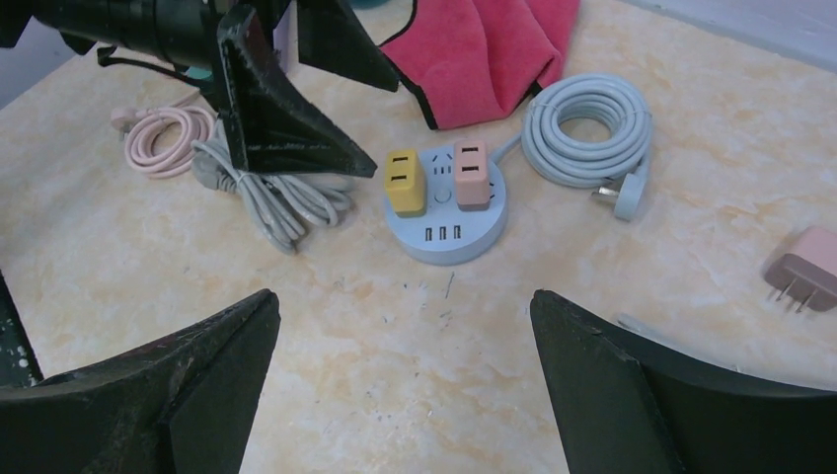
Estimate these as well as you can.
**Question:** If a spotlight sweeping sideways lit the yellow adapter first and then the pink plug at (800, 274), which way was it moving, right or left?
**Answer:** right

**Question:** After turning the image a quarter turn clockwise, would the pink plug sit above or below the white power strip?
**Answer:** below

**Question:** If you crop this photo a little at a time from the top edge, which of the pink plug or the yellow adapter gets cut off first?
**Answer:** the yellow adapter

